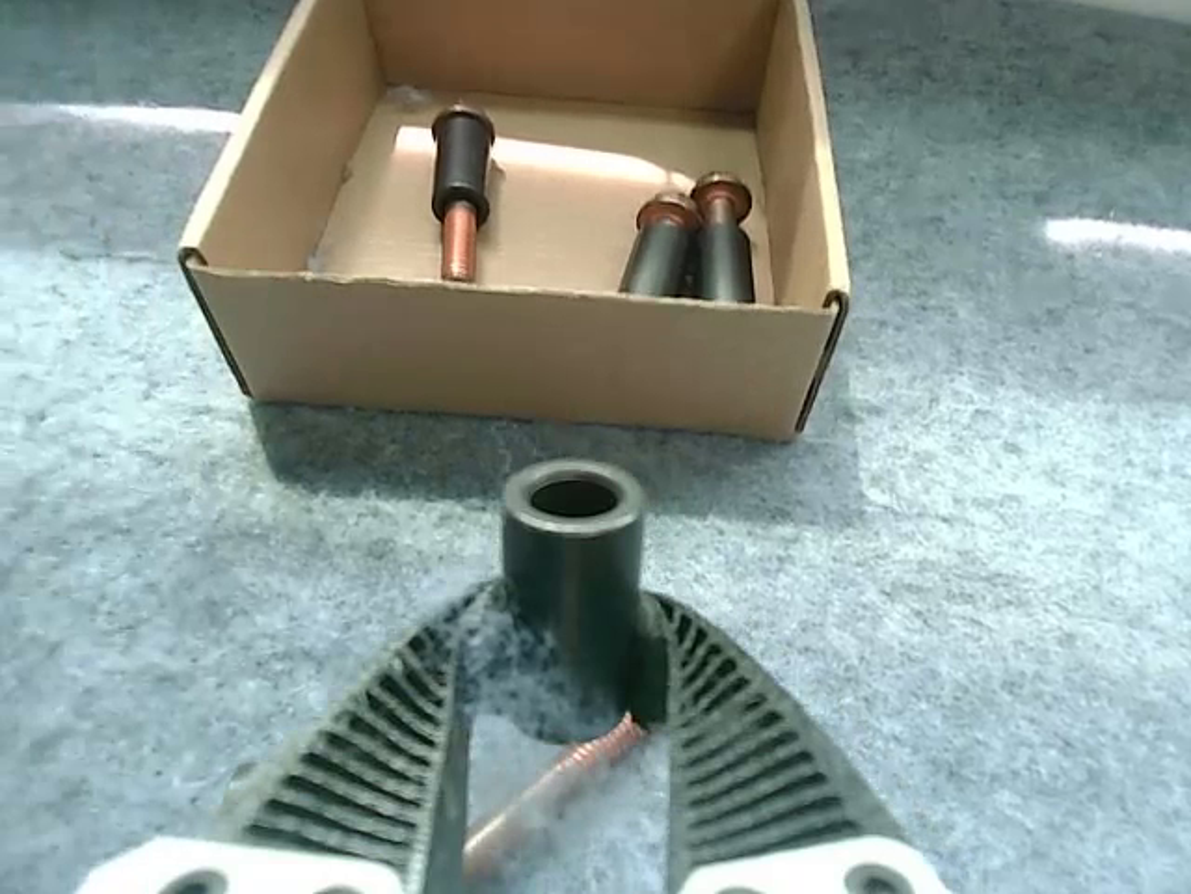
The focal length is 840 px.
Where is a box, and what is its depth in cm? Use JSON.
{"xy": [618, 101], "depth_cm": 31.1}
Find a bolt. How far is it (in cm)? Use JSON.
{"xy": [466, 135], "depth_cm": 26.7}
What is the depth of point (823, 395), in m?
0.239
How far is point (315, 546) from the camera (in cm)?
20.3
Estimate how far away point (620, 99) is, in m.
0.310
